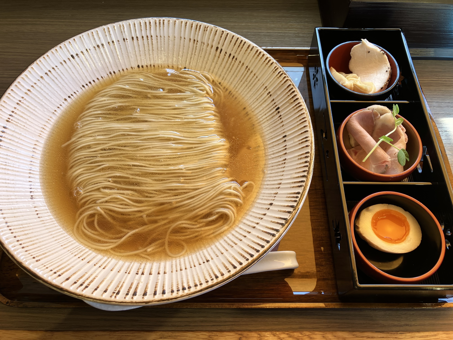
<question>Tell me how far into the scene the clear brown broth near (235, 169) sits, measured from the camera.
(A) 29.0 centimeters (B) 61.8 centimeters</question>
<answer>A</answer>
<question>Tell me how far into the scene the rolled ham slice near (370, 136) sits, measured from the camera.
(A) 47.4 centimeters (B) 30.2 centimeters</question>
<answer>B</answer>
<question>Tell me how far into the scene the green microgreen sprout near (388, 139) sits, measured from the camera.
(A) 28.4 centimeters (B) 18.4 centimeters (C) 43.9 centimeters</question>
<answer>A</answer>
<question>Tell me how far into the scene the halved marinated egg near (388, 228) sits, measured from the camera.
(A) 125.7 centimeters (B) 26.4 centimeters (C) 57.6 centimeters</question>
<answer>B</answer>
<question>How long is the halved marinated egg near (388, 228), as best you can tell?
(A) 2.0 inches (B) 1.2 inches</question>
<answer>A</answer>
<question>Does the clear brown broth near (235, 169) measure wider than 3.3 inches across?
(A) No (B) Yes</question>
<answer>B</answer>
